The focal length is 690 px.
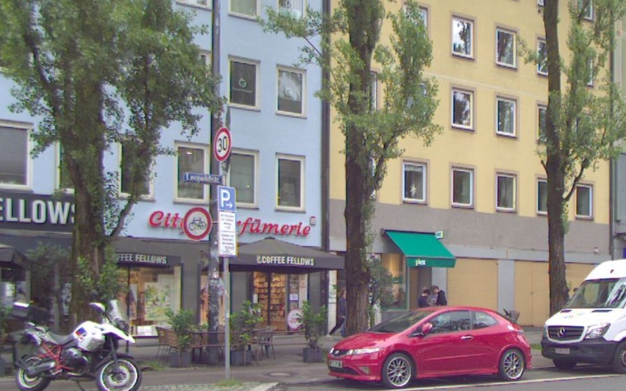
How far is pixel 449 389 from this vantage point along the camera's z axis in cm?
1079

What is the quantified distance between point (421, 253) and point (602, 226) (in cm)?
1109

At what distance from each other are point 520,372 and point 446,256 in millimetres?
10956

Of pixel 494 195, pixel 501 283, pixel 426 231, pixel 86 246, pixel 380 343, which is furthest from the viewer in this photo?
pixel 494 195

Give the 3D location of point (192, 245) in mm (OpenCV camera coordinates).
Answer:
(-3756, 1556, 22224)

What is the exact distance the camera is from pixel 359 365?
1189 centimetres

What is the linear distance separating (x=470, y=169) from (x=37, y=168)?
15.6 m

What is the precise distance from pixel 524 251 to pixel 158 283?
14.7m

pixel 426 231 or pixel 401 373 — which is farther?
pixel 426 231

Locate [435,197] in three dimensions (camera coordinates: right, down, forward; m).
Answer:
(4.74, 0.06, 26.45)

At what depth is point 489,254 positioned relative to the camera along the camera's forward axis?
27.2 metres

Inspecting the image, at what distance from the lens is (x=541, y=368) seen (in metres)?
14.5

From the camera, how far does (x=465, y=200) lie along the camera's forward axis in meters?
27.2

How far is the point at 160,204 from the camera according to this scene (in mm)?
22019

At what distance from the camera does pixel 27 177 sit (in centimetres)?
2058

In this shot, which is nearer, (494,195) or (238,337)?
(238,337)

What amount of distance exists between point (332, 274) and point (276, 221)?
2667 mm

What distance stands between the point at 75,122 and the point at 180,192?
26.8ft

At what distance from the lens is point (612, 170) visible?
1208 inches

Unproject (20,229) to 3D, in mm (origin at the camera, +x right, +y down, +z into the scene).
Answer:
(-8112, 966, 20196)

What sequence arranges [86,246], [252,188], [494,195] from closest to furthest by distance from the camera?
[86,246]
[252,188]
[494,195]

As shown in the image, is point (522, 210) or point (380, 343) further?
point (522, 210)

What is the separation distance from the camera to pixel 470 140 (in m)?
27.4
